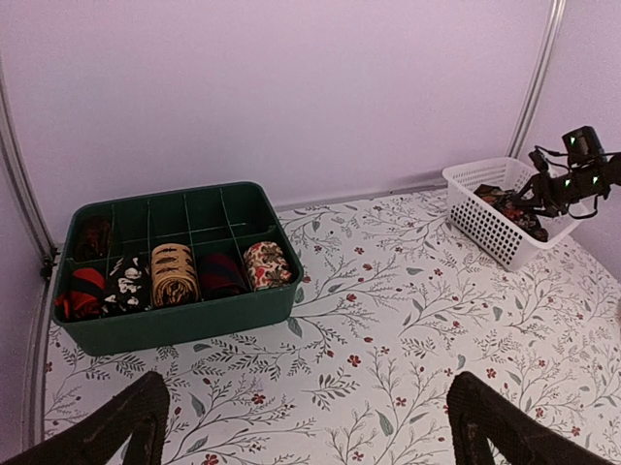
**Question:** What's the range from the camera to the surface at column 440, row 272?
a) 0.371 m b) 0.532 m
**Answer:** b)

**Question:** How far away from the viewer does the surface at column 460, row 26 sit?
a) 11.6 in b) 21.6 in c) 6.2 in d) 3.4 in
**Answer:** b)

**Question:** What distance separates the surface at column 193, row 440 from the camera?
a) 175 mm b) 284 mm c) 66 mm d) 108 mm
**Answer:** b)

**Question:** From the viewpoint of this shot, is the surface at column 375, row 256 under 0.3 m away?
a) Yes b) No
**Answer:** b)

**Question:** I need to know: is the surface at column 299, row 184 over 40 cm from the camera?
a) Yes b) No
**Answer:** a)

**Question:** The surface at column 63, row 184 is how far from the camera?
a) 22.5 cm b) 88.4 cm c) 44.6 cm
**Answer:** c)

